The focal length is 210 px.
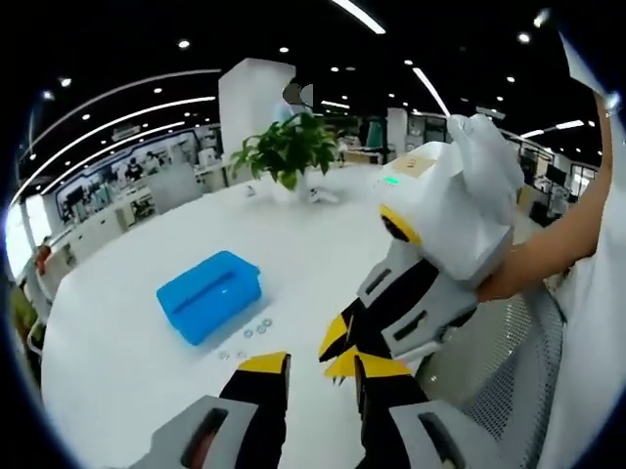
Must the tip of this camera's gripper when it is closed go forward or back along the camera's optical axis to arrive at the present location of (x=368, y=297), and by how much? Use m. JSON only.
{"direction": "forward", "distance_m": 0.038}

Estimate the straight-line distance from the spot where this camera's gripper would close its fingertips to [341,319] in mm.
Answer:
48

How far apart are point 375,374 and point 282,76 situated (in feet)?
12.481

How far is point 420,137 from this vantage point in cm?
418.5

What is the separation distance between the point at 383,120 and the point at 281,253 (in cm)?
168.7

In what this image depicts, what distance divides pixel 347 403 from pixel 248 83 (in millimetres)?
3420

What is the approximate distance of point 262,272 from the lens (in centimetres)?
40.2

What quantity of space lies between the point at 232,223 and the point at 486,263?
672 mm

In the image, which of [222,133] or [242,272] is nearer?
[242,272]

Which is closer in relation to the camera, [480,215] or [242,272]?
[480,215]

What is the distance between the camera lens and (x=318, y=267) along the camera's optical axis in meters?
0.411

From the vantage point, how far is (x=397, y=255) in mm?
150

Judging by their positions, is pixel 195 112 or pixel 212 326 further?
pixel 195 112

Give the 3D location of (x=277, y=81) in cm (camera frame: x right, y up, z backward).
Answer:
(-75.5, 273.1, -240.1)

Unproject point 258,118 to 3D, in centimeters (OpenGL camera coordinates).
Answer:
(-98.4, 200.2, -251.0)

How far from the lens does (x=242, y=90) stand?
2184 millimetres

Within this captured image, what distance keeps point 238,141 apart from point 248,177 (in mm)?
636

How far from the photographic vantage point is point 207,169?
2.430 metres

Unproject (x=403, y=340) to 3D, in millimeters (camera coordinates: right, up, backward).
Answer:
(49, -54, -114)

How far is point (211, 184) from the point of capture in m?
3.464

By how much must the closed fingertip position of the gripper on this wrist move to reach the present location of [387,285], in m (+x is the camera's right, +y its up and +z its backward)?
(0.042, 0.034, -0.029)

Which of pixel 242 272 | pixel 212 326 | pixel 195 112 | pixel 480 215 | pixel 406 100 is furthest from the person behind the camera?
pixel 406 100

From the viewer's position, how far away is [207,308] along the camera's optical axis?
12.17 inches

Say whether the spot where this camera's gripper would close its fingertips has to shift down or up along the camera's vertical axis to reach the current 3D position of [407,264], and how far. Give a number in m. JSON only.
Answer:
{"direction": "up", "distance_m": 0.050}

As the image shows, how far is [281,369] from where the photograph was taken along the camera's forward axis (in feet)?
0.281

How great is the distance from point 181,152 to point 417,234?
3.519m

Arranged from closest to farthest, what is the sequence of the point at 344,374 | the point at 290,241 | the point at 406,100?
the point at 344,374 < the point at 290,241 < the point at 406,100
